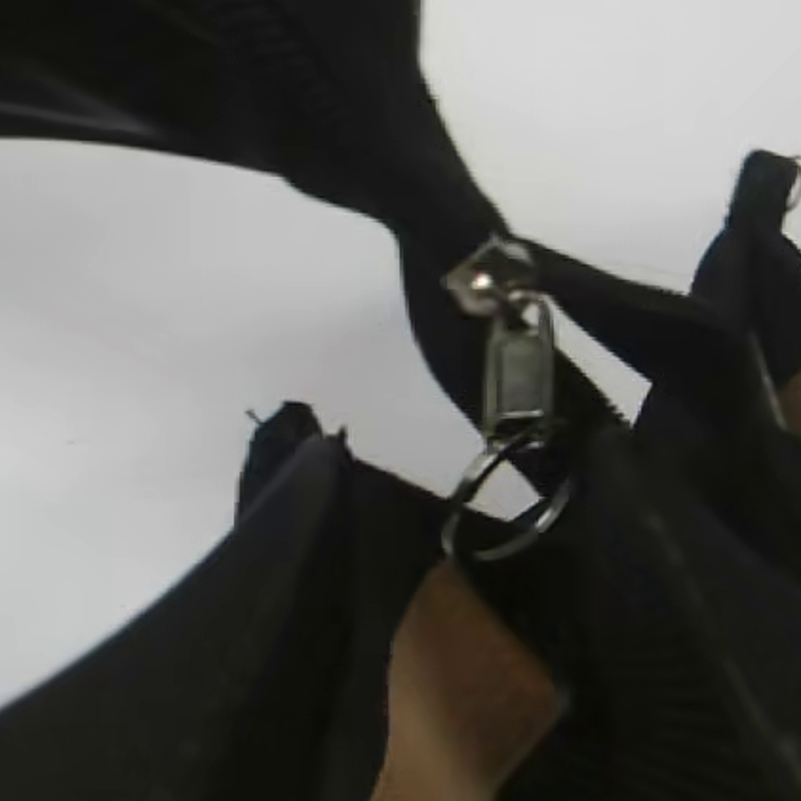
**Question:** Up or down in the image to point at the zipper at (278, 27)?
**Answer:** Up

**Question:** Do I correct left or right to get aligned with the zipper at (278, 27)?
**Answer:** Left

